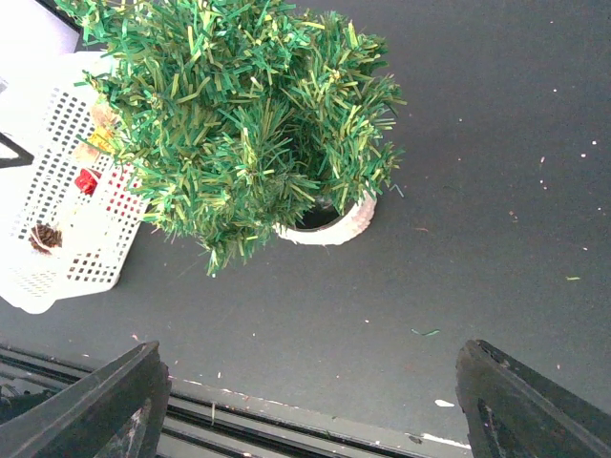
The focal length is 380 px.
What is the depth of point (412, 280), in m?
0.359
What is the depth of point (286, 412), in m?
0.383
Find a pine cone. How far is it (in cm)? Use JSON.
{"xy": [43, 233], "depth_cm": 60.6}
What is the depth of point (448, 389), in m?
0.321
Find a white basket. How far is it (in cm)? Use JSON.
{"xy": [98, 233], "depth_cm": 48.4}
